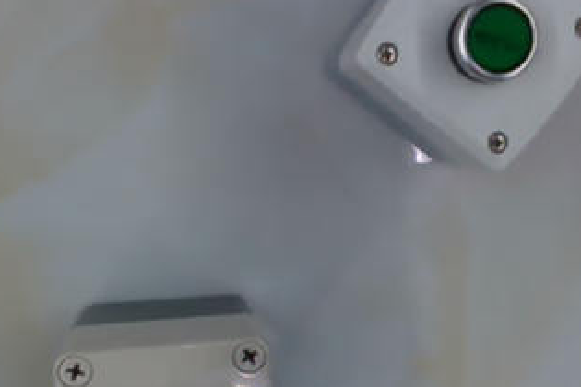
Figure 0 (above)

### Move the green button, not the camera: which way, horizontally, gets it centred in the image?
Left

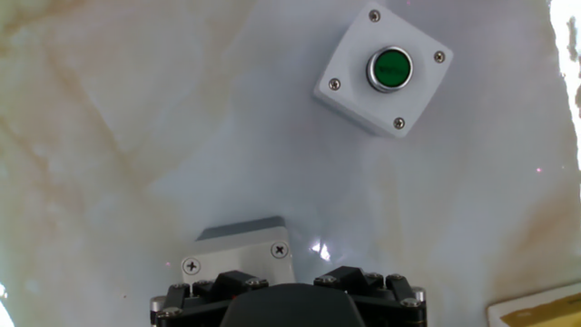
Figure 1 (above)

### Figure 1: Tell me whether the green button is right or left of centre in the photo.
Right

